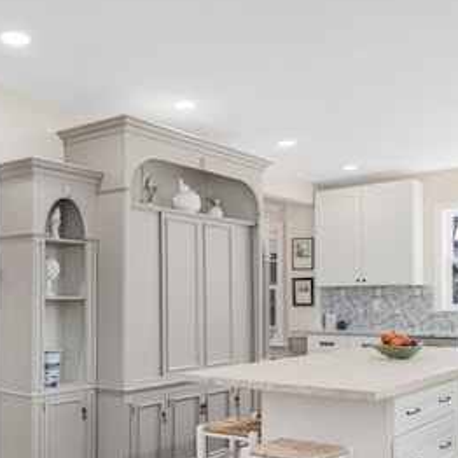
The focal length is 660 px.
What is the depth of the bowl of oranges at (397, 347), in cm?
381.4
